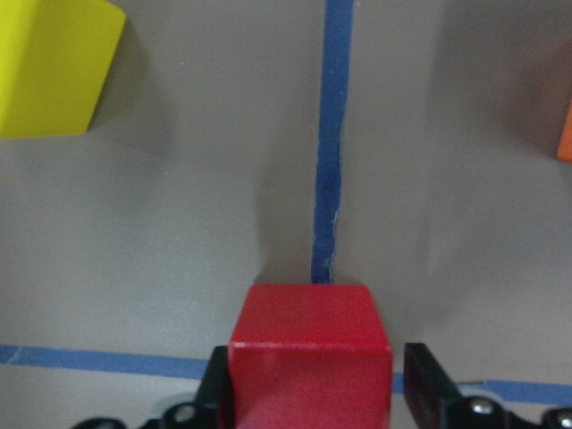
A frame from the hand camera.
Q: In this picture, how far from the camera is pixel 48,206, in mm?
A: approximately 172 millimeters
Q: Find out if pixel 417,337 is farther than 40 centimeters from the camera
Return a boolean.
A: false
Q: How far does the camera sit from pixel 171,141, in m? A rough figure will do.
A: approximately 0.16 meters
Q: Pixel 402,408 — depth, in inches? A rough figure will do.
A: approximately 7 inches
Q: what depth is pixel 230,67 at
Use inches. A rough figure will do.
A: approximately 6 inches
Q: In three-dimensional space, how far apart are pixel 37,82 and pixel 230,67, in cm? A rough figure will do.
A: approximately 6 centimeters
